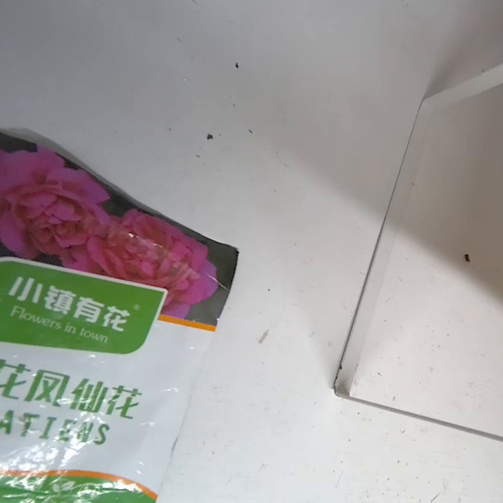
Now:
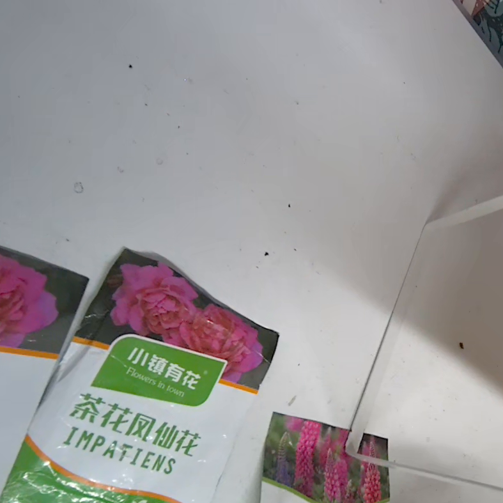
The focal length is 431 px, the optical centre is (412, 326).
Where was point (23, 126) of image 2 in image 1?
out of view
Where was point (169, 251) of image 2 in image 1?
[56, 130]
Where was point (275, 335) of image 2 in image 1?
[232, 252]
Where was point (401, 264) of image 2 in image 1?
[392, 154]
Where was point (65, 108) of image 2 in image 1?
out of view
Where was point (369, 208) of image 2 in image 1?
[348, 74]
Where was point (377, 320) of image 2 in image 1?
[366, 229]
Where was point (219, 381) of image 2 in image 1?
[159, 318]
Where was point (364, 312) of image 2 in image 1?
[349, 218]
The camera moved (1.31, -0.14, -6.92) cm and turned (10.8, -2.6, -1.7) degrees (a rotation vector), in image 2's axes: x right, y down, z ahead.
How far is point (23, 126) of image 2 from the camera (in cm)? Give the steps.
Same point in image 1: out of view, so can't triangulate
Estimated depth: about 21.8 cm
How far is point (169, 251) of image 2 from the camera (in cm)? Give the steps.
Same point in image 1: (56, 130)
Lens distortion: small, but non-square pixels can throw off triangulation
Estimated depth: about 25.9 cm
